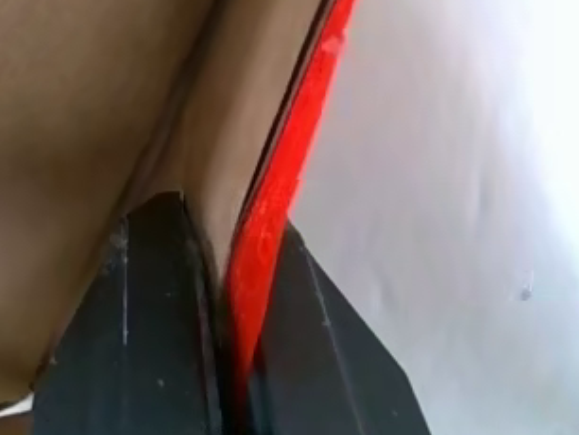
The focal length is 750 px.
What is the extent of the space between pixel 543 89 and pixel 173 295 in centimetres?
6.5

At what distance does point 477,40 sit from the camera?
0.111m

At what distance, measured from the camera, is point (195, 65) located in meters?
0.100

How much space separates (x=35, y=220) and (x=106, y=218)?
0.039ft

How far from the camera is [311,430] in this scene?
62 millimetres

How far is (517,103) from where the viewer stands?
0.109m

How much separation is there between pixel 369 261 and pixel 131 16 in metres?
0.052

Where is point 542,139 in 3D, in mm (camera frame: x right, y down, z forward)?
(34, -11, 108)

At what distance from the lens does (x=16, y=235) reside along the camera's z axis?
0.096 m

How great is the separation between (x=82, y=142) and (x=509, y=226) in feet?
0.195

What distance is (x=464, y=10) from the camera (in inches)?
4.41

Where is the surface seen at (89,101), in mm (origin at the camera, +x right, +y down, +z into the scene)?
(-25, -15, 92)

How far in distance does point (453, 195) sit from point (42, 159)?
0.058m

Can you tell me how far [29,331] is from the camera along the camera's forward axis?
10.8 cm

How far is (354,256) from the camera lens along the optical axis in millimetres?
119

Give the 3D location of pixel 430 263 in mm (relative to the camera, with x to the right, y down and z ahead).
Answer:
(20, 6, 113)

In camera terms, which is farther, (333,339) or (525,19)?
(525,19)

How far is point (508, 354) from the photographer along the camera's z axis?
0.109m

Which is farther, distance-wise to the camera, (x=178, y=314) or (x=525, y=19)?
(x=525, y=19)

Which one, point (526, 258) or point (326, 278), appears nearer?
point (326, 278)
